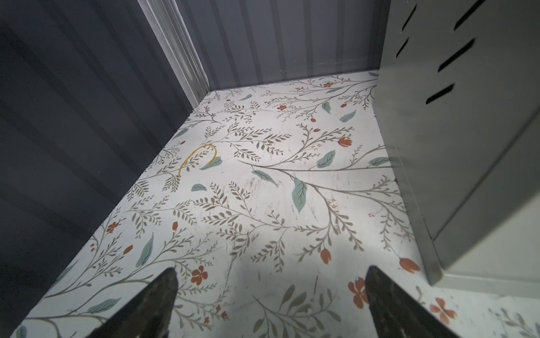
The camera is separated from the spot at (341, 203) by 0.177 metres.
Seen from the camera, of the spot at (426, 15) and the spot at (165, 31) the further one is the spot at (165, 31).
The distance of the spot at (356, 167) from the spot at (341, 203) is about 0.047 metres.
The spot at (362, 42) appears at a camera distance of 0.349 metres.
